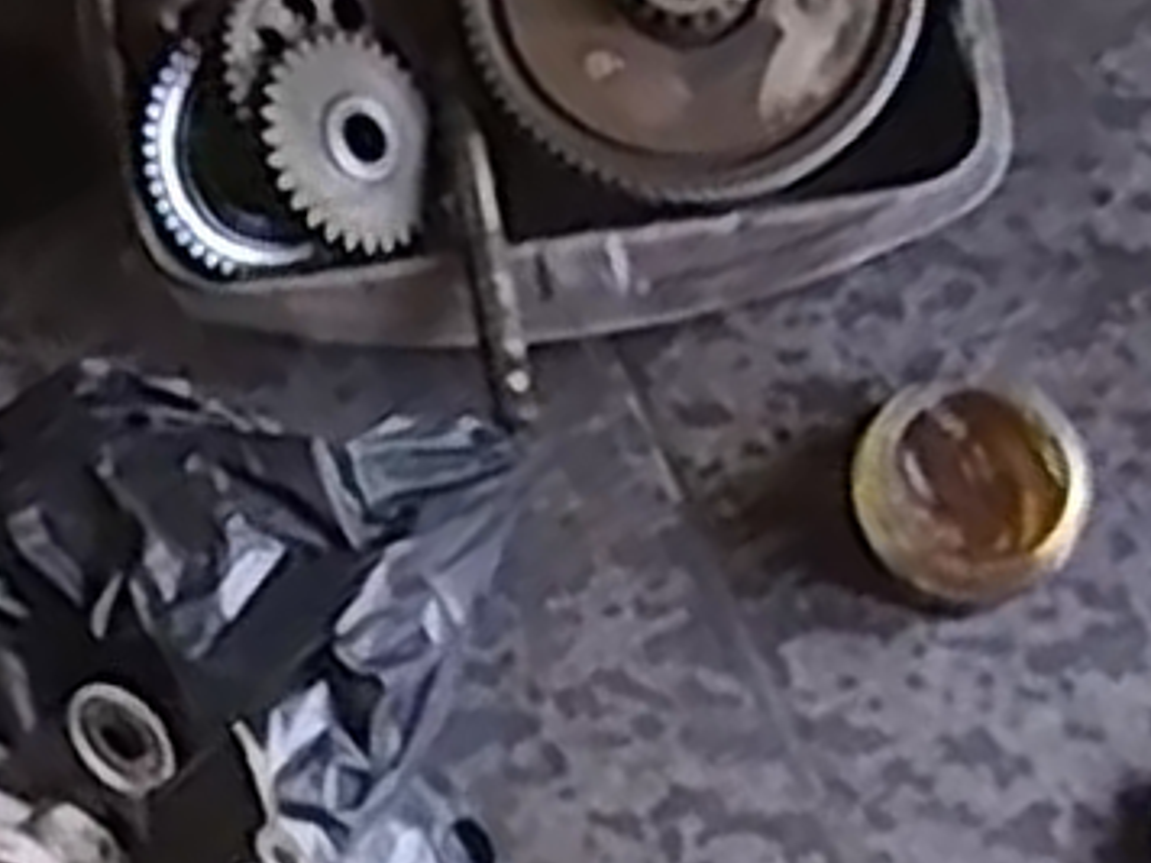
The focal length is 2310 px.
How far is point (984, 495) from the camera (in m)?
0.609
